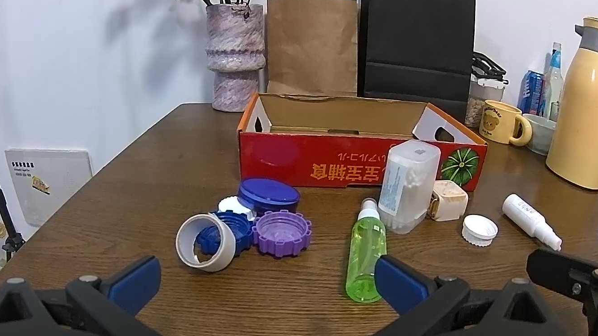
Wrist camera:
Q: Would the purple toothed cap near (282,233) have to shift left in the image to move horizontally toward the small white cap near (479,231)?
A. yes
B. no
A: B
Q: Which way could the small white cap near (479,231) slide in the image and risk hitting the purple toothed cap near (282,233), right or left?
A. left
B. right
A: A
